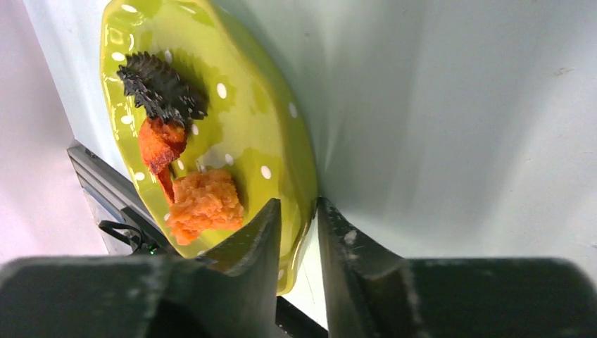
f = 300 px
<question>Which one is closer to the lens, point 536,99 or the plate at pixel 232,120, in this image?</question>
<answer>point 536,99</answer>
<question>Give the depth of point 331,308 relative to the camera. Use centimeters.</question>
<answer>9.9</answer>
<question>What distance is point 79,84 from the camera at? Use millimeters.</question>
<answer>334</answer>
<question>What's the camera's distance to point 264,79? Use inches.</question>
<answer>4.8</answer>
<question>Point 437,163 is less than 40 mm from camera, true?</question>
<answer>No</answer>
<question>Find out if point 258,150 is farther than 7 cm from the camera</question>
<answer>Yes</answer>
